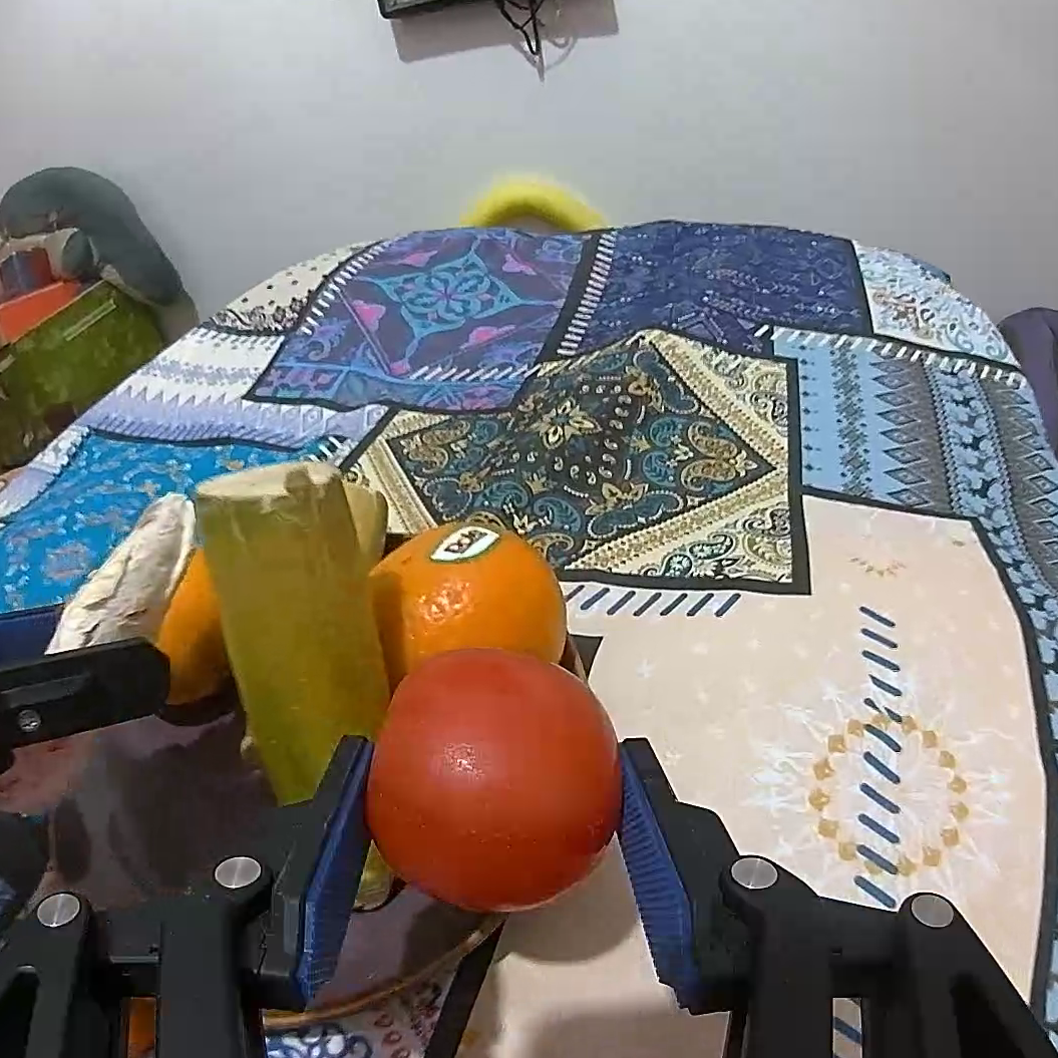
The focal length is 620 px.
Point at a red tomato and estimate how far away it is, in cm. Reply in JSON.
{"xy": [493, 775], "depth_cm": 9.2}
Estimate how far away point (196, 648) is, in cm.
20.2
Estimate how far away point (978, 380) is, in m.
0.272
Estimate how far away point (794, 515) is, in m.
0.248
